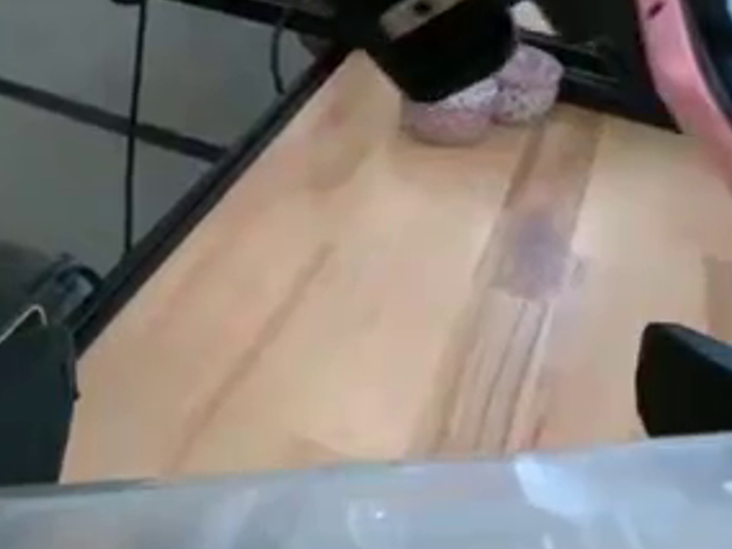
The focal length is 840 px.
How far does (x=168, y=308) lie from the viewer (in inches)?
16.76

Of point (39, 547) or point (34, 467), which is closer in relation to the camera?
point (39, 547)

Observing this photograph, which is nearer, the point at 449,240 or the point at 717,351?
the point at 717,351

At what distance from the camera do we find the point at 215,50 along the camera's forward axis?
7.669ft

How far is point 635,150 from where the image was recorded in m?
0.601

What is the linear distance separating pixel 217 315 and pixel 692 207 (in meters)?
0.319

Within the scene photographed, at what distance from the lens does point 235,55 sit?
2.323 metres

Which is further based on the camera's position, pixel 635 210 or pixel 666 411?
pixel 635 210

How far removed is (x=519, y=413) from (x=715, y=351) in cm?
31.1

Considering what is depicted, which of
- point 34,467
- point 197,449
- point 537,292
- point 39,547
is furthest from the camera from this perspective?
point 537,292

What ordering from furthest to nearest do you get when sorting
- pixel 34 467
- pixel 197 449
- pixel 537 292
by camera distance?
pixel 537 292, pixel 197 449, pixel 34 467

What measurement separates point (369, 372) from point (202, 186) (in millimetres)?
173

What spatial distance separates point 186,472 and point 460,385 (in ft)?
0.448

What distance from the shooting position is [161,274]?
1.455ft

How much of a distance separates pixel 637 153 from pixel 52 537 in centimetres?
59.0

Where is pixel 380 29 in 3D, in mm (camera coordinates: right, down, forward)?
(4, -74, 253)

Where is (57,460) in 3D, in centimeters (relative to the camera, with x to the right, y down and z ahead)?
(-3.8, 2.3, 10.1)

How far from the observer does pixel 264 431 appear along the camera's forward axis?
14.79 inches

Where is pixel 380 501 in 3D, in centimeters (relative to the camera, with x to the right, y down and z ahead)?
(0.1, 1.6, 6.1)

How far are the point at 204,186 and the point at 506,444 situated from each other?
0.783 ft

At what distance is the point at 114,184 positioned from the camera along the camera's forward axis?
1813 millimetres

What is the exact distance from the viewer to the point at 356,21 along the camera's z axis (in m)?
0.252

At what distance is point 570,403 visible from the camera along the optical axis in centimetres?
41.2
